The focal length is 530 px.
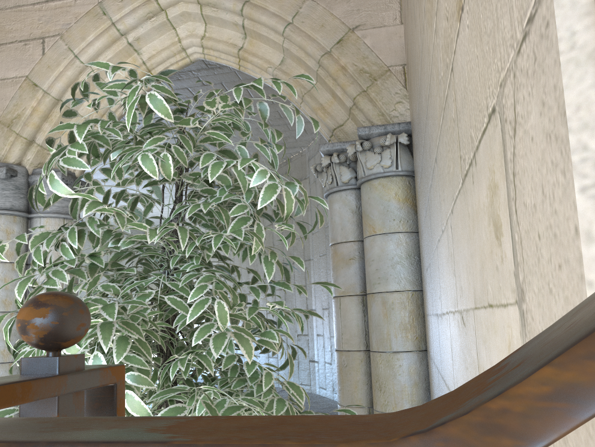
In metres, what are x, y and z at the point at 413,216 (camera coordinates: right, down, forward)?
(0.46, -0.03, 2.13)

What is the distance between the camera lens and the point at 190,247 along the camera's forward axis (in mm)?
1003

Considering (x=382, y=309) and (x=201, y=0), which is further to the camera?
(x=201, y=0)

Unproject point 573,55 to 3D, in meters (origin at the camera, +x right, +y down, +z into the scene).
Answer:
(0.11, -0.07, 0.21)

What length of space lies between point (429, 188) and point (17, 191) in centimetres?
216

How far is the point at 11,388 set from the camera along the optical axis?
283 mm

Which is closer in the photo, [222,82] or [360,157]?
[360,157]

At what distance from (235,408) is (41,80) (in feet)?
7.58

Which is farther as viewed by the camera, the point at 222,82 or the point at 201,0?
the point at 222,82

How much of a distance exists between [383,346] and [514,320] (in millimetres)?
1779

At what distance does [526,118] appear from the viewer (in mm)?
280

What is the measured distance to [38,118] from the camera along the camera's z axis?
261cm

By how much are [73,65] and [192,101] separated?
1.56 meters

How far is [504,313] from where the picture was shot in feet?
1.23

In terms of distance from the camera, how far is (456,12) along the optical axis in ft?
1.76

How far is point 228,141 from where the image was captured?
3.75ft

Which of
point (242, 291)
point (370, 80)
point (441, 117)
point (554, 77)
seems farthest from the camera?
point (242, 291)

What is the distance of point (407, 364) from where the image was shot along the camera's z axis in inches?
79.2

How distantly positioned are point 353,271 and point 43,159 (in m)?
1.67

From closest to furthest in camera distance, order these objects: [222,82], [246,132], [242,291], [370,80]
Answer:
1. [246,132]
2. [370,80]
3. [222,82]
4. [242,291]

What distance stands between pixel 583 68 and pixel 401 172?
1.95m

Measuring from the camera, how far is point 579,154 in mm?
209

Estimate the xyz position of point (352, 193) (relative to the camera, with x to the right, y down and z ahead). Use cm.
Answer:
(24, -13, 233)
